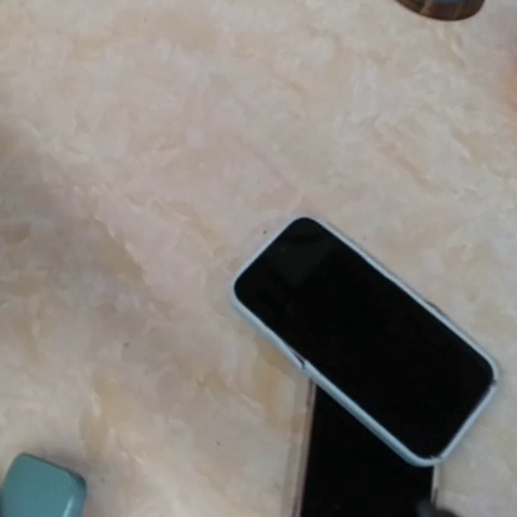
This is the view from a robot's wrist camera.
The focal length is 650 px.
Estimate how far from the lens the dark phone at [362, 332] is. Answer: approx. 0.345 metres
wondering how long the dark phone at [362, 332] is Answer: approx. 0.146 metres
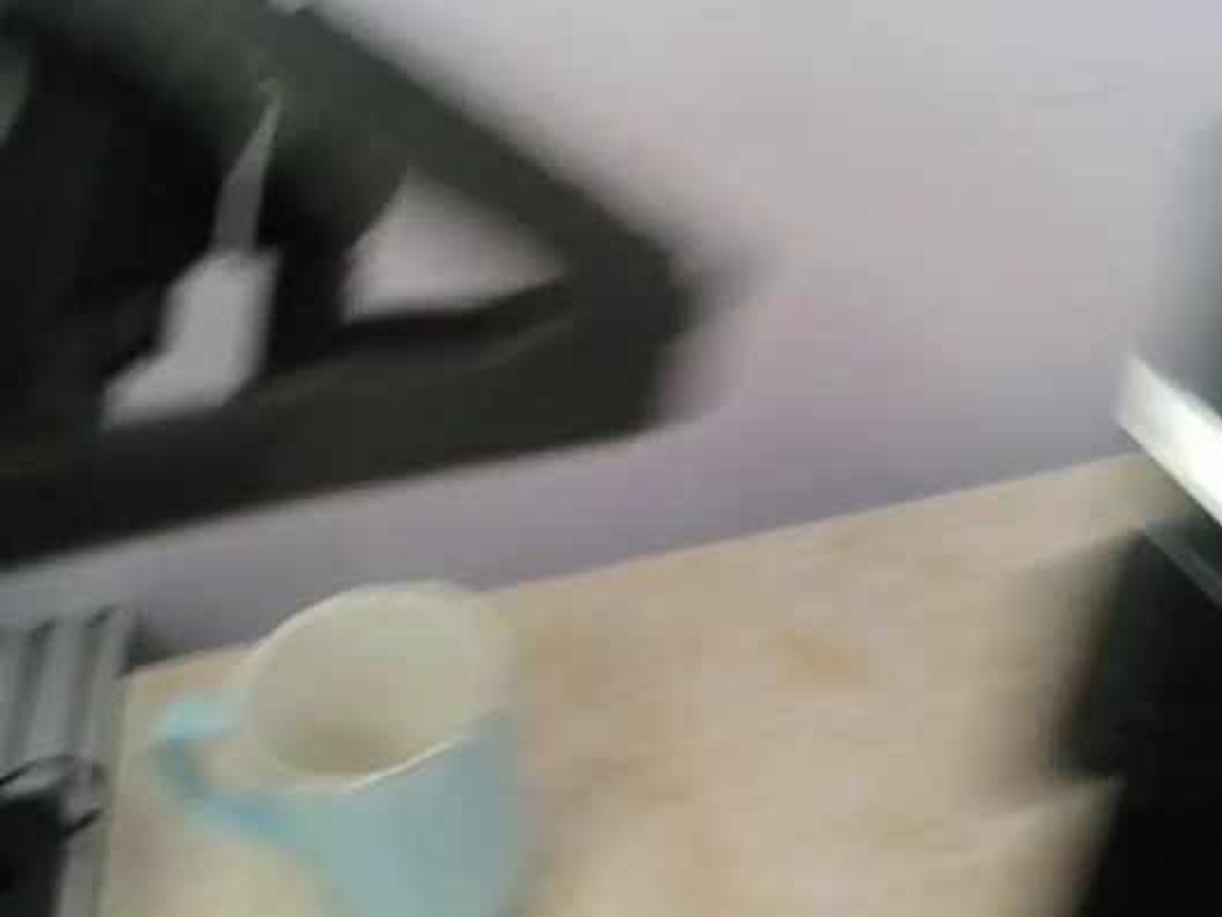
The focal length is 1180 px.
Estimate how far from the lens the mug is. Answer: approx. 0.378 metres
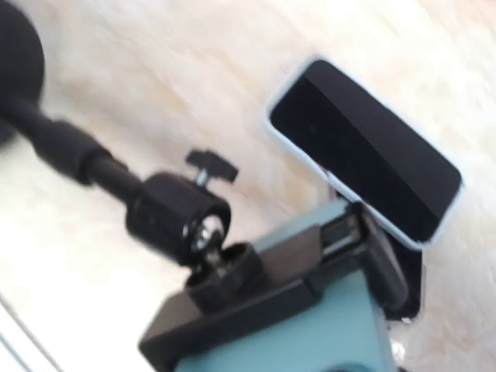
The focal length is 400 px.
Estimate how far from the lens the dark phone at [326, 114] is. Answer: approx. 0.272 metres
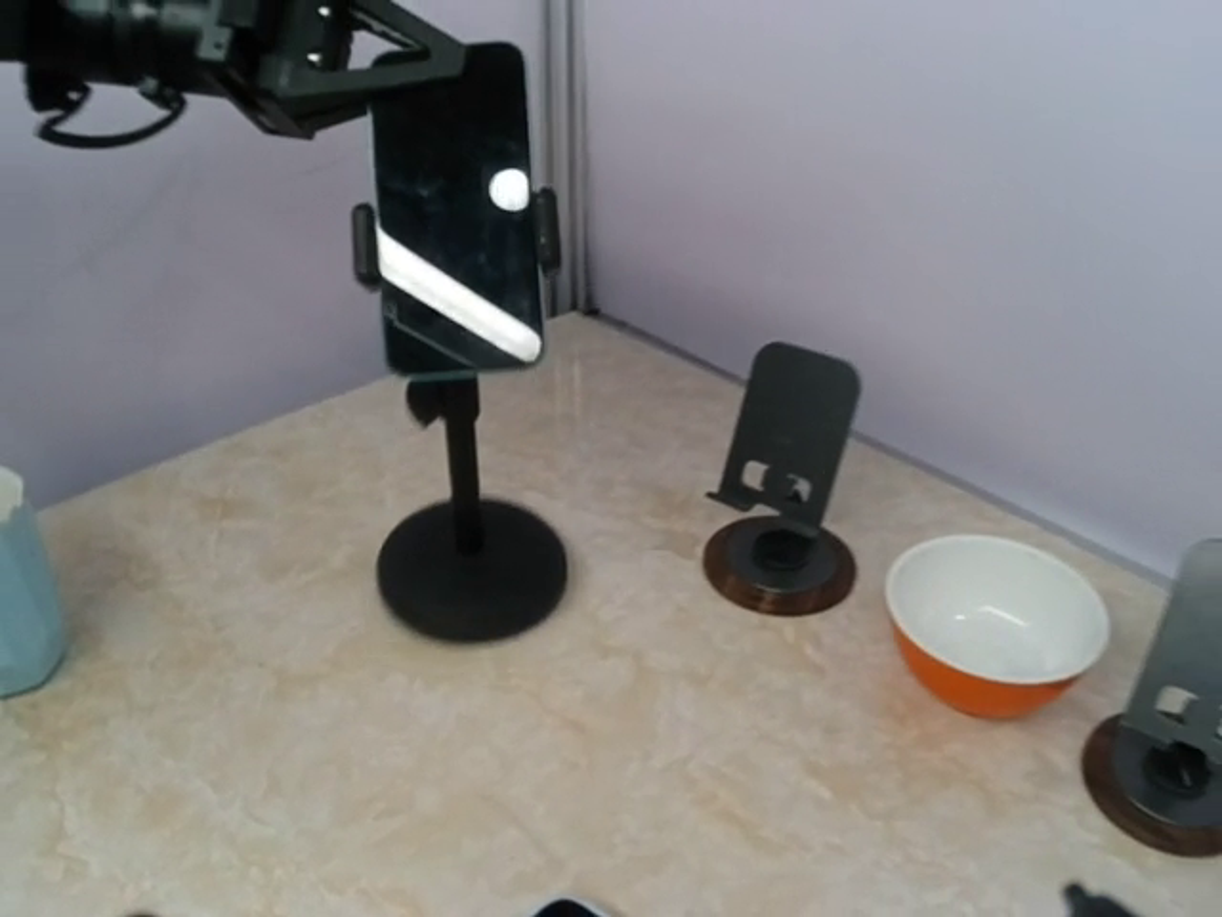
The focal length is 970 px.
Estimate how far from the lens the mug is. Answer: approx. 0.477 metres
